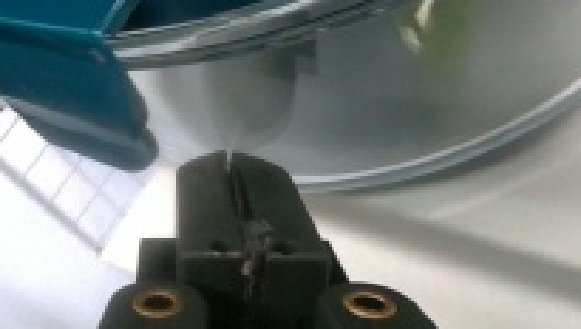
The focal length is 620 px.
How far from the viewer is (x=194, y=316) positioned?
0.225 ft

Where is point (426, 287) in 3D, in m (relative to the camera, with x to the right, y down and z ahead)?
(0.061, 0.058, 0.306)

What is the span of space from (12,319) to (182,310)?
1.220 feet

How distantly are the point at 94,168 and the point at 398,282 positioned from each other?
0.787 ft

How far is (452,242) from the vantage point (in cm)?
31.6

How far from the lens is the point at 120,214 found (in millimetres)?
400

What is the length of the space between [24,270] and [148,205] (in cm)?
10.8

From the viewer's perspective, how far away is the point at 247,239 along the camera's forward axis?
0.083 m

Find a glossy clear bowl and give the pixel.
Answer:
(474,63)

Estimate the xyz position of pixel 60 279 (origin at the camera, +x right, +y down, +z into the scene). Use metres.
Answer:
(-0.154, 0.078, 0.394)

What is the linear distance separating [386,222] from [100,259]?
0.611 feet

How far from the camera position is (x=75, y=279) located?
391 mm

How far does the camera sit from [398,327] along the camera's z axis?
0.233 feet

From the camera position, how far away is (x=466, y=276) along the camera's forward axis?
305 mm

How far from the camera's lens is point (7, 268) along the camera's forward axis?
415mm
